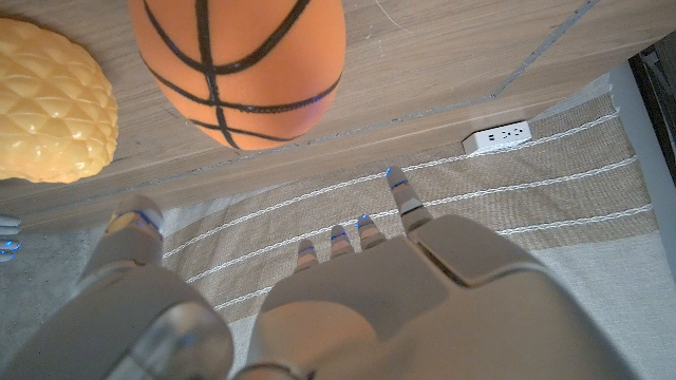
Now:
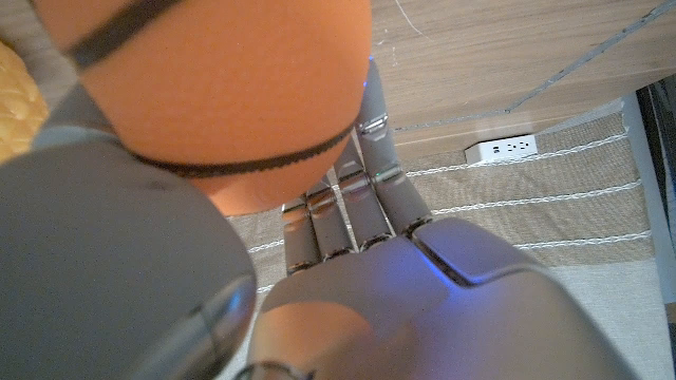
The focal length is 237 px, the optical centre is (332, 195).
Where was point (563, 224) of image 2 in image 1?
[564, 204]
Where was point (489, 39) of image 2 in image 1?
[459, 27]
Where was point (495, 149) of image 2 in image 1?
[491, 137]
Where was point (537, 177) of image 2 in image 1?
[534, 162]
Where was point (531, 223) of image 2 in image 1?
[533, 206]
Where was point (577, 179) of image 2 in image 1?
[573, 161]
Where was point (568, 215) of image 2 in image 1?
[569, 196]
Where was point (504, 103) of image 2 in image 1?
[489, 90]
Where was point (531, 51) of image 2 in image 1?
[499, 36]
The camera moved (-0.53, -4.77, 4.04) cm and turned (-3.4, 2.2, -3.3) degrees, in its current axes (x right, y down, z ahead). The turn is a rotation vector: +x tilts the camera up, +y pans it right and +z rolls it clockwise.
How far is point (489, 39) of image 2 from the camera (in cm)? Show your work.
Match in image 1: (459, 27)
Lens distortion: small, but non-square pixels can throw off triangulation
Estimated depth ≈ 22.9 cm
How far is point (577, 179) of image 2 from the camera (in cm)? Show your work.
Match in image 1: (573, 161)
Lens distortion: small
With the camera's turn undone = (573, 161) rotated by (3.4, -2.2, 3.3) degrees = (559, 161)
Parallax in x = 559 - 577 = -18 px
Pixels from centre = 559 - 332 = 227 px
Depth = (focal length · move right - pixels from centre · move ahead) / parallax = (237 · (-0.53) - 227 · 4.04) / (-18) = (-125.61 - 917.08) / (-18) = -1042.69 / (-18) = 57.9 cm
